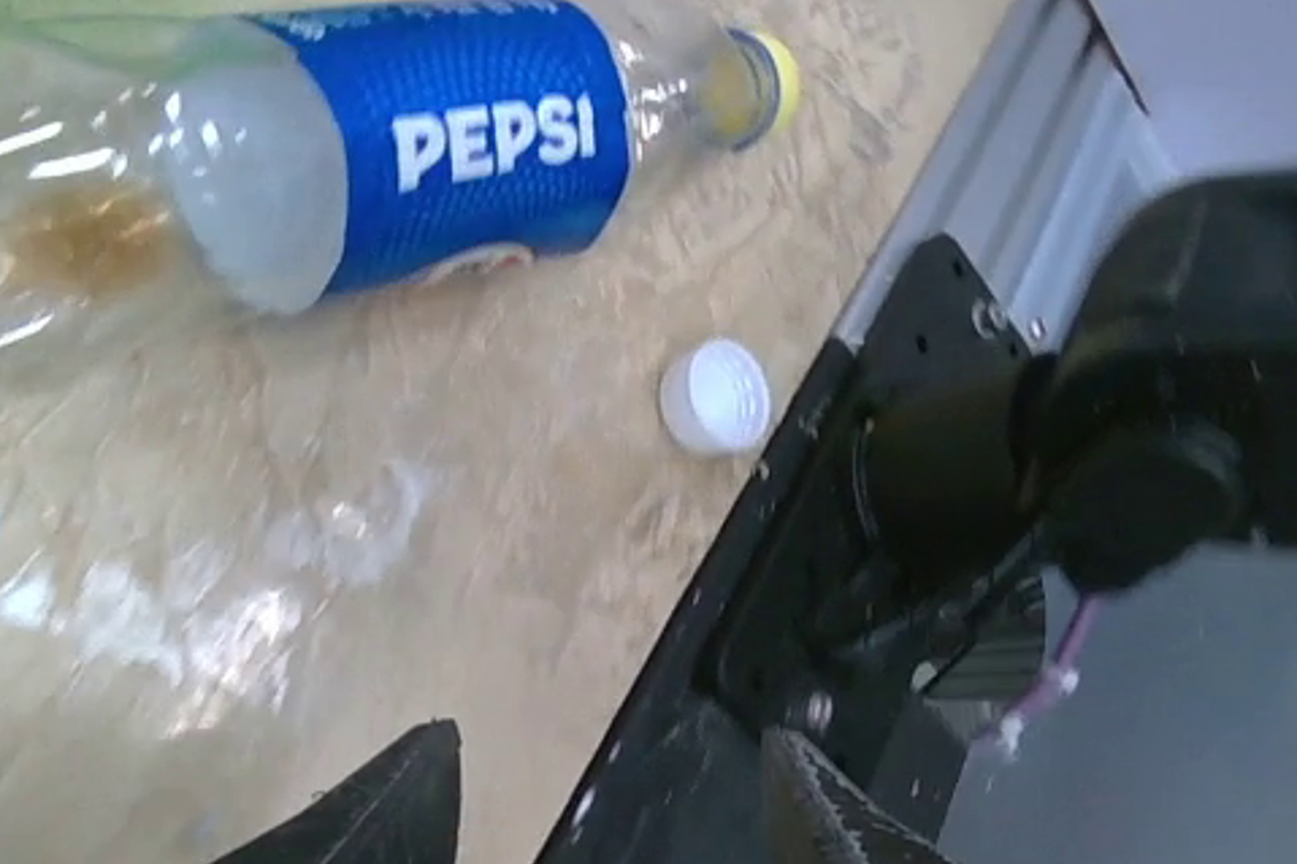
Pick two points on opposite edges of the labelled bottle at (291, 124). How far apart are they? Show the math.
Physical size ≈ 4.9 cm
Endpoints: (288, 15), (298, 310)
Size in pixels = √((298 − 288)² + (310 − 15)²) = 295 px
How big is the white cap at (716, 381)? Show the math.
Physical size ≈ 3.2 cm
Endpoints: (716, 339), (716, 453)
Size in pixels = 453 − 339 = 114 px
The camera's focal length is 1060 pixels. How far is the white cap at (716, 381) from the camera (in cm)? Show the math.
Depth = focal length × physical size ÷ size in pixels = 1060 × 3.2 ÷ 114 = 29.8 cm
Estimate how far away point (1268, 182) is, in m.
0.246
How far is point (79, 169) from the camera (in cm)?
15.5
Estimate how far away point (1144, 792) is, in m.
0.431
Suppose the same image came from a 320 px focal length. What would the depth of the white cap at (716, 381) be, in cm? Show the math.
Depth = focal length × physical size ÷ size in pixels = 320 × 3.2 ÷ 114 = 9.0 cm
